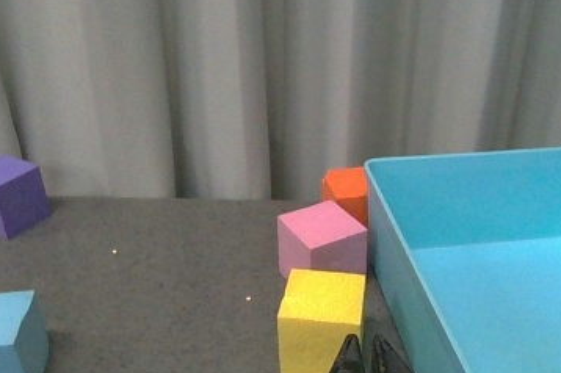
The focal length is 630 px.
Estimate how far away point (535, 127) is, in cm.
71.5
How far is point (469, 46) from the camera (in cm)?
63.4
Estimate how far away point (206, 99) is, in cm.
67.5
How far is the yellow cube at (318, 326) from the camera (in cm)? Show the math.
Real span ≈ 5.9 cm
Edge pixels: (278, 323), (361, 330)
Apparent span = √((361 - 278)² + (330 - 323)²) = 83 px
Depth = focal length · real span / apparent span = 630 · 5.9 / 83 = 44.8 cm
